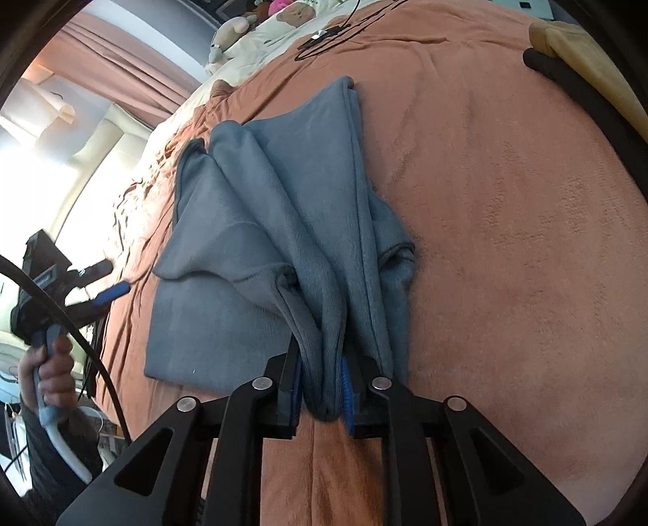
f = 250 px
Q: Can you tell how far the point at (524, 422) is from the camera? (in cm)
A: The point at (524, 422) is at a depth of 8.4 centimetres.
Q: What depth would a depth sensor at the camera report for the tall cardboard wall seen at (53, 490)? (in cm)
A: I can't answer that: there isn't a tall cardboard wall in the photo.
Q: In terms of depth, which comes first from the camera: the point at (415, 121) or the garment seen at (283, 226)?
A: From the camera's viewpoint, the closer of the point at (415, 121) and the garment seen at (283, 226) is the garment seen at (283, 226).
